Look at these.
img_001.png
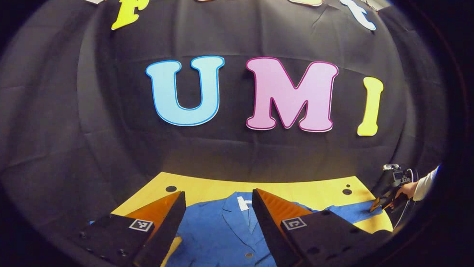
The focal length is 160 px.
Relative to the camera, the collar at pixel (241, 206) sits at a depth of 53.3cm.
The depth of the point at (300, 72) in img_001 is 43.5cm.
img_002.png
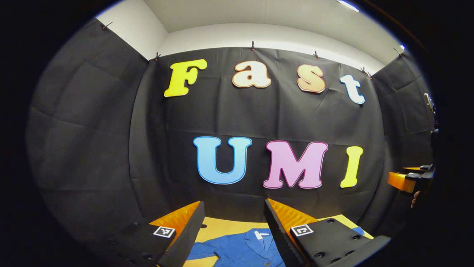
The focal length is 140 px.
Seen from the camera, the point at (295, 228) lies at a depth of 6.2cm.
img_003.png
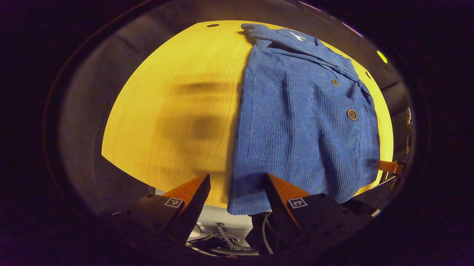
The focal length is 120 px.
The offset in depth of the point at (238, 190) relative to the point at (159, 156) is -2.9cm.
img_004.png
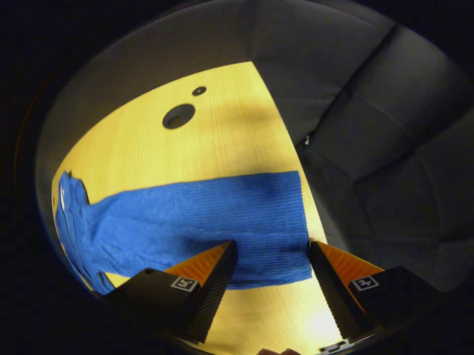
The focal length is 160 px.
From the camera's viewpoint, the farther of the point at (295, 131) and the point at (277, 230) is the point at (295, 131).
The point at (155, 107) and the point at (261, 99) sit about 18.3cm from each other.
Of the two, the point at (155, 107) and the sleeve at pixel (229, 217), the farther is the point at (155, 107).
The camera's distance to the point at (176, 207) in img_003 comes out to 6.4cm.
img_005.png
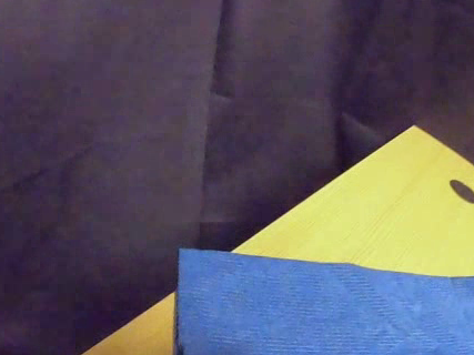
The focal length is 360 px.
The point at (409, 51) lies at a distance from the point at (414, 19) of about 6.6cm.
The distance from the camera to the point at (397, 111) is 57.2cm.
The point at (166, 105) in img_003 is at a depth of 18.3cm.
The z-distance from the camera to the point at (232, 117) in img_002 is 71.0cm.
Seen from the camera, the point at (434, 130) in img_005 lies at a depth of 53.3cm.
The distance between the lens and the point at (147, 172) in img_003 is 16.2cm.
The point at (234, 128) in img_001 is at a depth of 56.4cm.
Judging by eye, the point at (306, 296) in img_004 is 11.7cm from the camera.
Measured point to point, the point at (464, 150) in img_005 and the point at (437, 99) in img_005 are 10.4cm apart.
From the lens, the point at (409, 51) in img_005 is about 50.1cm away.
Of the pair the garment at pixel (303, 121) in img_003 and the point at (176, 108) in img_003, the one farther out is the point at (176, 108) in img_003.
